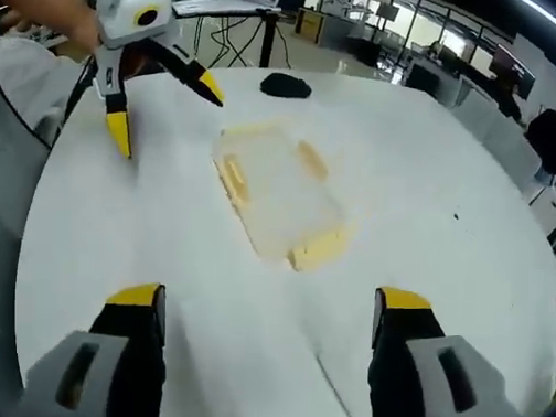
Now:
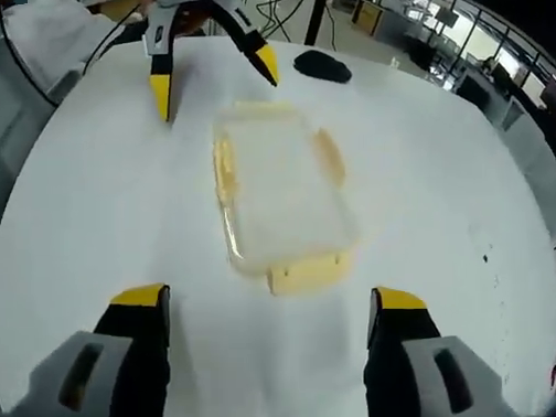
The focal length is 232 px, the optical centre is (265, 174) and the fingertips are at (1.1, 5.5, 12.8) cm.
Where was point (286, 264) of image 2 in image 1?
[302, 244]
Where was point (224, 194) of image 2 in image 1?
[240, 200]
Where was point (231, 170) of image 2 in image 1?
[243, 181]
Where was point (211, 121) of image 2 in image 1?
[209, 147]
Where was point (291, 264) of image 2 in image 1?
[305, 243]
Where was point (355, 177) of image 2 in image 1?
[336, 173]
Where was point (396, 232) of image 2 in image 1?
[376, 209]
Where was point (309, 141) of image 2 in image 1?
[293, 151]
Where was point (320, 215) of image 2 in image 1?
[315, 206]
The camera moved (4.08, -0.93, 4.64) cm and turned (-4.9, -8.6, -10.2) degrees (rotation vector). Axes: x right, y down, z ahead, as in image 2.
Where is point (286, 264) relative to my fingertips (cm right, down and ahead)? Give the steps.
Match in image 1: (302, 244)
Lens distortion: small
With the camera's turn undone = (302, 244) rotated by (4.9, 8.6, 10.2) degrees = (326, 233)
Shift in x = 326 - 286 = 40 px
Pixels from centre = 326 - 265 = 61 px
Depth = (focal length * move right - pixels from centre * move ahead) / shift = (232 * 4.08 - 61 * 4.64) / 40 = (946.56 - 283.04) / 40 = 663.52 / 40 = 16.6 cm
Right of the camera ~ 1.6 cm
Down from the camera ~ 6.7 cm
From the fingertips = (right, down, depth) - fingertips = (1.6, 6.7, 16.6) - (1.1, 5.5, 12.8) = (0.5, 1.2, 3.8) cm
Would closing now pinch that exact spot? no
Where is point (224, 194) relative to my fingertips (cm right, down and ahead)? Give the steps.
Match in image 1: (240, 200)
Lens distortion: small
With the camera's turn undone = (240, 200) rotated by (4.9, 8.6, 10.2) degrees = (272, 178)
Shift in x = 272 - 224 = 48 px
Pixels from centre = 272 - 265 = 7 px
Depth = (focal length * move right - pixels from centre * move ahead) / shift = (232 * 4.08 - 7 * 4.64) / 48 = (946.56 - 32.48) / 48 = 914.08 / 48 = 19.0 cm
Right of the camera = (x - centre x) * depth / focal length = (224 - 265) * 19.0 / 232 = -3.4 cm
Down from the camera = (y - centre y) * depth / focal length = (194 - 174) * 19.0 / 232 = 1.6 cm
From the fingertips = (right, down, depth) - fingertips = (-3.4, 1.6, 19.0) - (1.1, 5.5, 12.8) = (-4.5, -3.9, 6.2) cm
Would closing now pinch that exact spot? no
